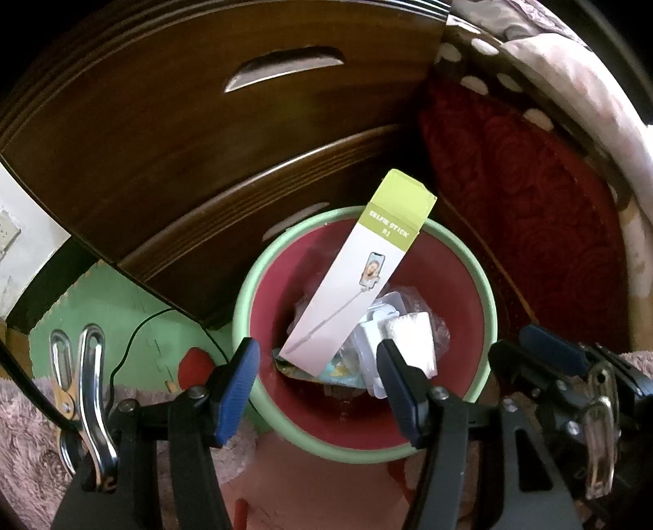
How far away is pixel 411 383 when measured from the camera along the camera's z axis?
7.9 cm

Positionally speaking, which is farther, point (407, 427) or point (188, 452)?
point (407, 427)

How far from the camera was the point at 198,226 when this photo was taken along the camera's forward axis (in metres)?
0.210

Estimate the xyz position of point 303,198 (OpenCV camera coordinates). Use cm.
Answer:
(-1.6, -9.1, 27.9)

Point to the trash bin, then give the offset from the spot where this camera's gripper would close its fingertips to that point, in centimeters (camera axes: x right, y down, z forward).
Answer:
(488, 294), offset (17.2, -1.8, 7.8)

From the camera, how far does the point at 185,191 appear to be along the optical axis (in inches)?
6.69

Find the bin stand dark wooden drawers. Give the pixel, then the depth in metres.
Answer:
[204,135], 0.140 metres

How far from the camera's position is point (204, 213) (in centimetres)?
20.1

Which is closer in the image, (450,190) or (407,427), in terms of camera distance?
(407,427)

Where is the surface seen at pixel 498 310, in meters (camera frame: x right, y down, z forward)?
(0.302, 0.055, 0.335)

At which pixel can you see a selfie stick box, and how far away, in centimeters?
(359, 277), 22.4 centimeters

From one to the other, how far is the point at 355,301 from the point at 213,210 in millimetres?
156

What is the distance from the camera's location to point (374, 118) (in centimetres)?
23.0

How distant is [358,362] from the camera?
275mm

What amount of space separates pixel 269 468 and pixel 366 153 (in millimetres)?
489

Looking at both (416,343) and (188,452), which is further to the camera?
(416,343)

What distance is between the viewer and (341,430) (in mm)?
214

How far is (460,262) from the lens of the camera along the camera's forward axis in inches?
9.12

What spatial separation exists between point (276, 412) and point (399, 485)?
357 mm

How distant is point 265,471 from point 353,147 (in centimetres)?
48.6
